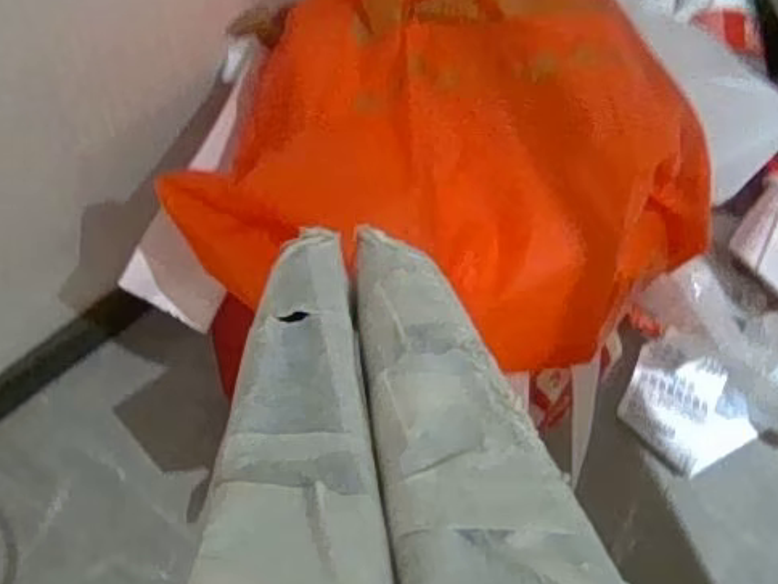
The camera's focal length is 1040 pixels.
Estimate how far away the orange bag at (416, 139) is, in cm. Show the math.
Physical size ≈ 19.8 cm
Edges: (291, 10), (605, 334)
Size in pixels = √((605 − 291)² + (334 − 10)²) = 451 px
Depth = focal length × physical size / size in pixels = 1040 × 19.8 / 451 = 45.7 cm
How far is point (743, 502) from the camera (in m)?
0.694
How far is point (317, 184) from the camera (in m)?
0.413
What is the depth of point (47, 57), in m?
0.423
